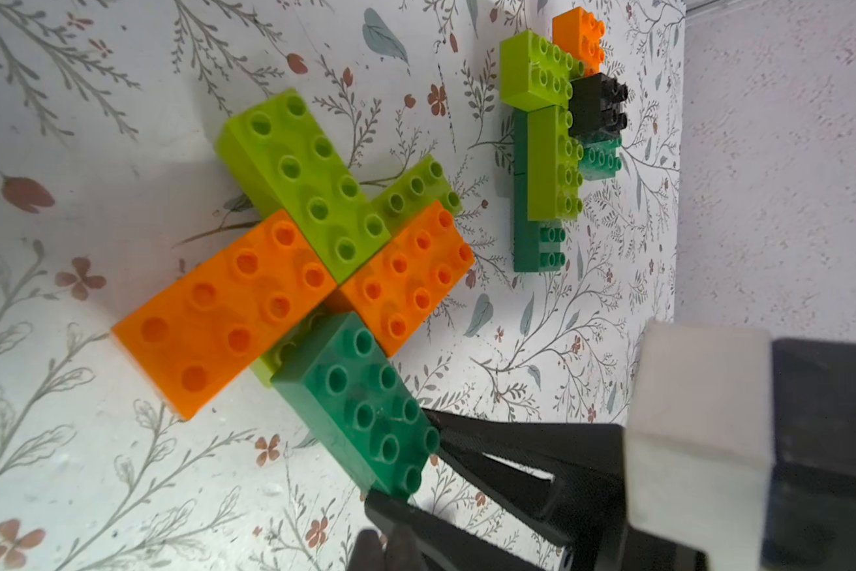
- So how long's the orange brick at [227, 311]? Measure in cm.
= 6.0
- Find the depth of the orange brick at [227, 311]. Measure in cm.
= 13.0
- Estimate the camera's range to the lime green brick at [275, 148]. Measure in cm.
= 14.6
- Between the lime green brick at [275, 148] and the orange brick at [227, 311], how far is it? Measure in cm.
= 5.4
